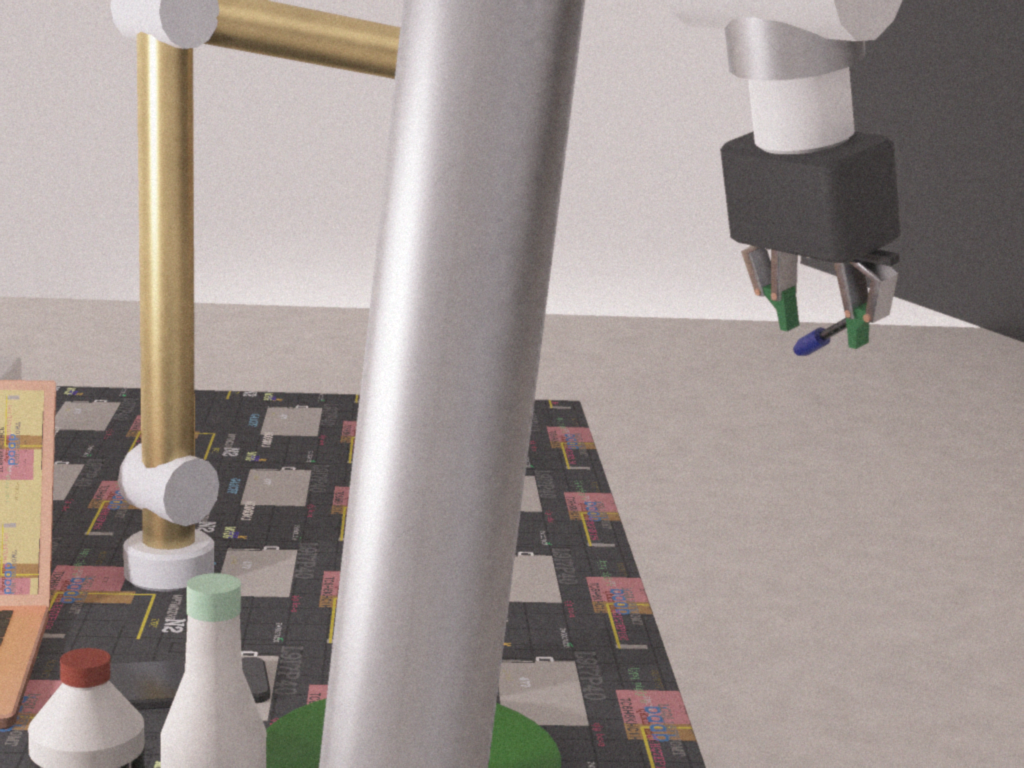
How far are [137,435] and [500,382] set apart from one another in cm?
131.4

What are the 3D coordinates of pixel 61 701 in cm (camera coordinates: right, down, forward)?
(-27.5, 19.4, 106.1)

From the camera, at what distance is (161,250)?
1.493 meters

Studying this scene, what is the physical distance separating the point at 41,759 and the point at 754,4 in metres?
0.616

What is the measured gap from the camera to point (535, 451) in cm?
201.8

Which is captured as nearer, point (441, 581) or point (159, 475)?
point (441, 581)

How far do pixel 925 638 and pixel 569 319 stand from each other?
249.0 centimetres

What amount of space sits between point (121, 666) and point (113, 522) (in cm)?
36.1

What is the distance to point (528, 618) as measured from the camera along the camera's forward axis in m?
1.540

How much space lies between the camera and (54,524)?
171.4cm

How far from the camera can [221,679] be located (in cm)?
97.8

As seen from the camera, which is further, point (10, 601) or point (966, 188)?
point (966, 188)

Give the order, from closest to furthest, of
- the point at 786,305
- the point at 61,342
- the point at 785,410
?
the point at 786,305, the point at 785,410, the point at 61,342

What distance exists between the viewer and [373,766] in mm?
791

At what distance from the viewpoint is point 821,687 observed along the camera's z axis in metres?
2.907

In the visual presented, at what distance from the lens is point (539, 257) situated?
769 millimetres

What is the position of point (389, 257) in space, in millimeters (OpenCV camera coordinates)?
(-54, -56, 767)
